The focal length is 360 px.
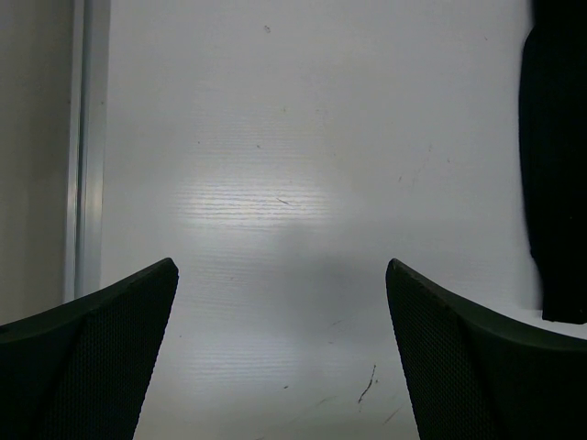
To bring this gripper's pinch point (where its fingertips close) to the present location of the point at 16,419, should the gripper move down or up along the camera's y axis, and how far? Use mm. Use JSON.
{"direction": "down", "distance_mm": 20}

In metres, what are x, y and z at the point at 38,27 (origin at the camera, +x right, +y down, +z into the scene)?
(-0.250, -0.193, 0.350)

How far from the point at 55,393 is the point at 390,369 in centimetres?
32.5

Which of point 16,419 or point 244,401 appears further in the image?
point 244,401

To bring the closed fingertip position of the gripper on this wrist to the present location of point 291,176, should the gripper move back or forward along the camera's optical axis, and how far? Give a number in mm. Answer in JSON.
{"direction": "forward", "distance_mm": 198}

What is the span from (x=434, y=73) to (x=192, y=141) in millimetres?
245

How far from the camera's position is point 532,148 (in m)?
0.35

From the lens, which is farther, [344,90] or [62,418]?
[344,90]

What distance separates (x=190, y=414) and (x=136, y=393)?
0.894 ft

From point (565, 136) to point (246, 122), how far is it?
310 mm

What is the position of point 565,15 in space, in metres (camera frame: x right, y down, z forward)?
(0.264, -0.202, 0.347)

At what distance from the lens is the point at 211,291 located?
34.6 centimetres

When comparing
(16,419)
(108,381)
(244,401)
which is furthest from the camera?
(244,401)

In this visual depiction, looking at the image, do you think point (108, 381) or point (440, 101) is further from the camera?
point (440, 101)

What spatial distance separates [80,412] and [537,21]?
18.14 inches

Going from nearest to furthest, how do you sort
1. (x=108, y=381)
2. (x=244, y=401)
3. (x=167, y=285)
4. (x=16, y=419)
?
1. (x=16, y=419)
2. (x=108, y=381)
3. (x=167, y=285)
4. (x=244, y=401)

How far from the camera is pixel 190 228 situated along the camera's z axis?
34.6 centimetres

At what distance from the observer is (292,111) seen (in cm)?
34.8

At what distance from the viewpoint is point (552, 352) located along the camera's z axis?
53 millimetres

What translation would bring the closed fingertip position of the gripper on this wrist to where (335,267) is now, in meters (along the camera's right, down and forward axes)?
(0.046, 0.025, 0.197)

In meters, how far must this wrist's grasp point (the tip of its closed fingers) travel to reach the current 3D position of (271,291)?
0.20

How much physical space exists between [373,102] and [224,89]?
0.478 ft

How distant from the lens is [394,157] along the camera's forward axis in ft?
1.14

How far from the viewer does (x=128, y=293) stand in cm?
10.7

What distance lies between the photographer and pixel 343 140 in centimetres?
34.8

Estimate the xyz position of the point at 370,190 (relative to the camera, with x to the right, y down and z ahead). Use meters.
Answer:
(0.074, -0.032, 0.348)

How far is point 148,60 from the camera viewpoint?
34.9cm
